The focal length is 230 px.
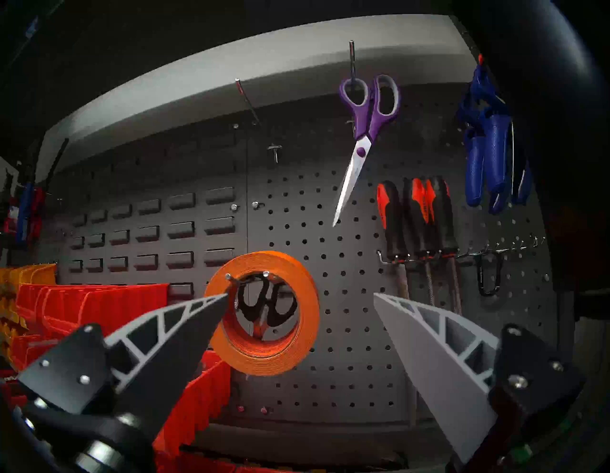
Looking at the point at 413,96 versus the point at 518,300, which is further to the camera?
the point at 413,96

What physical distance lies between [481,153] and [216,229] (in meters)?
0.385

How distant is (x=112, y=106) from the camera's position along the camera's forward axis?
654mm

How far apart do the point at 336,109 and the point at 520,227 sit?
0.331 m

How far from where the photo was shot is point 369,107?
262mm

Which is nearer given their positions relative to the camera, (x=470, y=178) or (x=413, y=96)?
(x=470, y=178)

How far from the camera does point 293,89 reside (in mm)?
520

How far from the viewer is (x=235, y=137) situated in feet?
1.284

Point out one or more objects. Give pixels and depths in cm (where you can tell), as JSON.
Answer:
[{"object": "orange tape roll", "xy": [264, 314]}, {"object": "pegboard", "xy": [346, 297], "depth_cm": 31.3}]

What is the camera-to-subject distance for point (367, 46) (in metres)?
0.507

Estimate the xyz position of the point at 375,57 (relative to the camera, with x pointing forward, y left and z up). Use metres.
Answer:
(0.497, -0.177, 0.421)

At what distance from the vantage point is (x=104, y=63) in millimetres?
396

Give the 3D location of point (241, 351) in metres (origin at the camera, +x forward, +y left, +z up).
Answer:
(0.211, 0.056, -0.111)

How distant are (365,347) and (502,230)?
0.822 ft

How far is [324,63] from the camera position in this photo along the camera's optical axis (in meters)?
0.519

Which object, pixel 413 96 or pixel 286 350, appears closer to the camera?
pixel 286 350

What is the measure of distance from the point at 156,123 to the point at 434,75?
0.719 metres

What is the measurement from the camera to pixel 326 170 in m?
0.351
